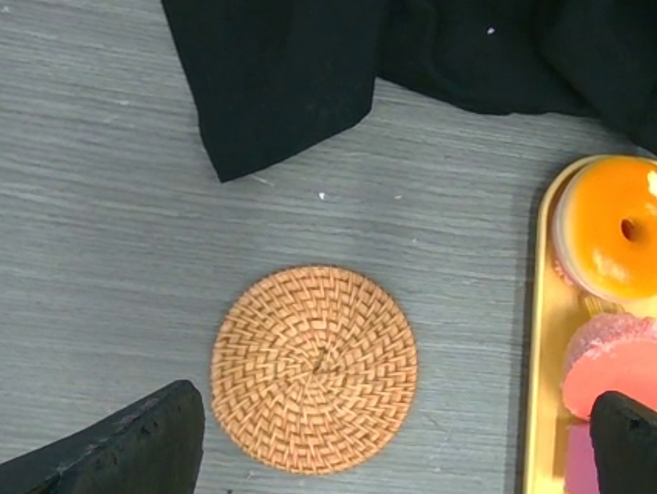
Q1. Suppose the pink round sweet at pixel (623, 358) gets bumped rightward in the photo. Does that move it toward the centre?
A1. no

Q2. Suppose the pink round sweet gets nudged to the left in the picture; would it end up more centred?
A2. yes

